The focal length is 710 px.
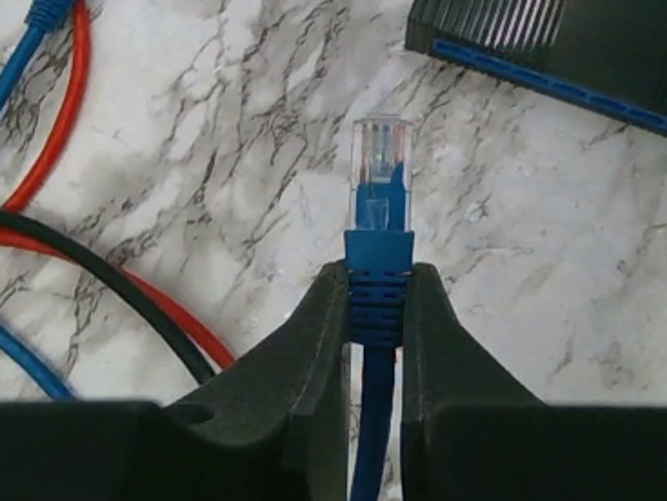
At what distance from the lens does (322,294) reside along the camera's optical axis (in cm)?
12.5

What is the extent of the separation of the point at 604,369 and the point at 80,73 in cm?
22.0

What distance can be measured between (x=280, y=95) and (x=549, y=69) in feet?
0.327

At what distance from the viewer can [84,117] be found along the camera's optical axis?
0.900 feet

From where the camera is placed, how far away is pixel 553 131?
257mm

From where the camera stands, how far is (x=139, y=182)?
27.0 centimetres

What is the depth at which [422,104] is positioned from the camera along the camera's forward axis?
0.861ft

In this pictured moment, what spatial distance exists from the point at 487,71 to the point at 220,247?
0.385ft

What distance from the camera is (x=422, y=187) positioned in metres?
0.260

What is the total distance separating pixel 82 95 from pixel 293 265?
103 mm

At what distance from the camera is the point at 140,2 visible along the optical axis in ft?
0.906

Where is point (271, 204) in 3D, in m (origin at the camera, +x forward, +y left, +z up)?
(0.265, 0.022, 0.017)

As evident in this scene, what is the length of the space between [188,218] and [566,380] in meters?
0.148

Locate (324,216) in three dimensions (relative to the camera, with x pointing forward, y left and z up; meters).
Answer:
(0.263, 0.003, 0.013)

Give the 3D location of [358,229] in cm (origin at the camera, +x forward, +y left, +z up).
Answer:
(13.3, -0.5, 0.4)

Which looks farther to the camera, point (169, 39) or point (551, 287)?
point (169, 39)

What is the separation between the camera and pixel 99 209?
271 mm

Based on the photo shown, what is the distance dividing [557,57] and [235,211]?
127 mm

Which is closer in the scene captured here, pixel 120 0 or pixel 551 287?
pixel 551 287

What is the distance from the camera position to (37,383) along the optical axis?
0.268 m
